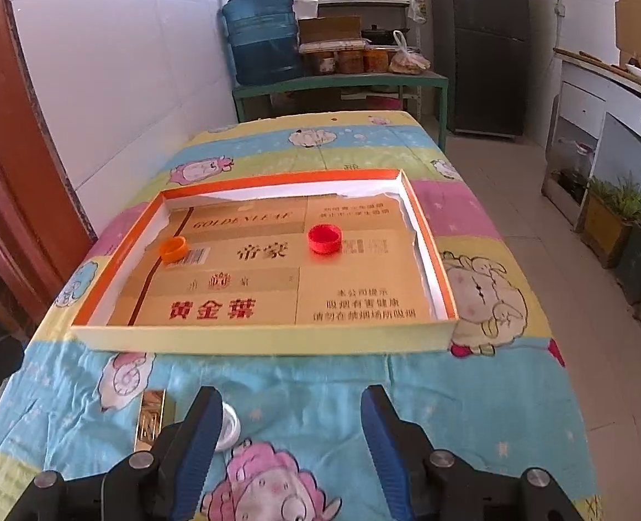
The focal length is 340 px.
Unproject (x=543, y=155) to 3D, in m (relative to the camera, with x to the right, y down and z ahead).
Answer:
(1.528, -0.769, 1.885)

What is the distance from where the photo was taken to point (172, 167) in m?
0.567

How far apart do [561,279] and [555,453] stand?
3.646 feet

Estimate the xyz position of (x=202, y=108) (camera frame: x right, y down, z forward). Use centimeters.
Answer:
(-31.8, -43.8, 84.5)

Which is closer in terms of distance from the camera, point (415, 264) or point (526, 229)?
point (415, 264)

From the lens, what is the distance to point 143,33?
506 mm

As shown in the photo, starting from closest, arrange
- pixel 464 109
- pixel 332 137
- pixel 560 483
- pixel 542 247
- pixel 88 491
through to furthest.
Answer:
pixel 88 491, pixel 560 483, pixel 332 137, pixel 542 247, pixel 464 109

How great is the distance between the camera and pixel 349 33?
1.141 m

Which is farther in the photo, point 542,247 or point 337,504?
point 542,247

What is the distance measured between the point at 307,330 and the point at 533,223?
4.679 ft

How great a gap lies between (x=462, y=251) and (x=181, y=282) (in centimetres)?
26.7

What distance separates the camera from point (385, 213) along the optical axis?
0.355m

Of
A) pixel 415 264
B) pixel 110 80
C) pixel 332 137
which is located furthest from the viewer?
pixel 332 137

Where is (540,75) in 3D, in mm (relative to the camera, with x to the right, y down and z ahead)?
(1519, -1325, 1719)

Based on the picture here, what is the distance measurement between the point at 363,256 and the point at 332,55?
1156 mm

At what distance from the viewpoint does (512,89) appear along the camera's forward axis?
6.065ft

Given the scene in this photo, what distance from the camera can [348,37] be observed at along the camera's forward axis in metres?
1.149

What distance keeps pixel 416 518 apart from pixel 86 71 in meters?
0.586

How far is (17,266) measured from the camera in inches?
12.00

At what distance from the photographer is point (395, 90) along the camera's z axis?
188.0 centimetres

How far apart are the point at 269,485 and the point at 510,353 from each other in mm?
189

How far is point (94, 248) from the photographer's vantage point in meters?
0.379

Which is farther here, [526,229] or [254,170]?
[526,229]
